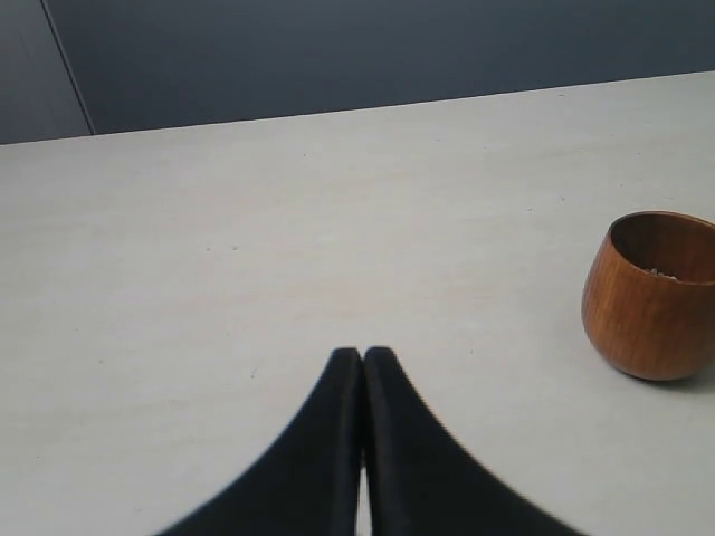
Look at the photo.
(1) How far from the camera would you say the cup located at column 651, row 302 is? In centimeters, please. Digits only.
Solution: 27.5
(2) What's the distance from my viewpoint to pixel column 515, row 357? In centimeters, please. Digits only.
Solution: 33.5
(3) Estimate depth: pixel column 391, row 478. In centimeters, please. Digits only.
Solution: 7.1
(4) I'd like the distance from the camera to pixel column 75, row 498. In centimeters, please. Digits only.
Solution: 27.6
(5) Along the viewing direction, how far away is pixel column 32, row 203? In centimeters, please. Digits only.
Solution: 52.0
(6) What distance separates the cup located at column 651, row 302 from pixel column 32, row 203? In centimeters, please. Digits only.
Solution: 51.6
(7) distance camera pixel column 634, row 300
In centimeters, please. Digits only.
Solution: 28.1
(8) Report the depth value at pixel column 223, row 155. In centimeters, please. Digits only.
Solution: 58.7
